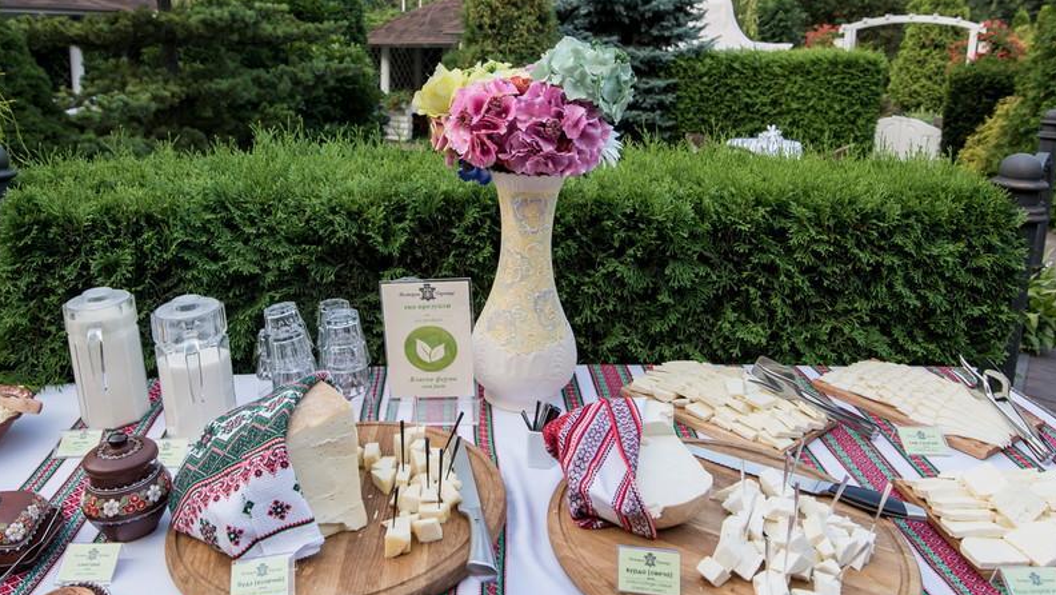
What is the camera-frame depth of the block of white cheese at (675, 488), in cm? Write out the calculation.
Edges: (674, 434), (674, 527)
Actual span across the line of sight: about 14.7 cm
Span in the image = 527 - 434 = 93 px
Focal length: about 680 px
Depth = focal length * actual span / span in the image = 680 * 14.7 / 93 = 107.5 cm
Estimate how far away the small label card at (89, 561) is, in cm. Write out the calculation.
Edges: (59, 563), (117, 563)
Actual span across the line of sight: about 8.8 cm
Span in the image = 117 - 59 = 58 px
Depth = focal length * actual span / span in the image = 680 * 8.8 / 58 = 103.2 cm
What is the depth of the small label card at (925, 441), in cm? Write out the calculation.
Edges: (900, 441), (946, 442)
Actual span across the line of sight: about 9.2 cm
Span in the image = sqrt((946 - 900)^2 + (442 - 441)^2) = 46 px
Depth = focal length * actual span / span in the image = 680 * 9.2 / 46 = 136.0 cm
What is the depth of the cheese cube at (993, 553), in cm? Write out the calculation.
Edges: (960, 553), (1026, 556)
Actual span across the line of sight: about 9.8 cm
Span in the image = sqrt((1026 - 960)^2 + (556 - 553)^2) = 66 px
Depth = focal length * actual span / span in the image = 680 * 9.8 / 66 = 101.0 cm
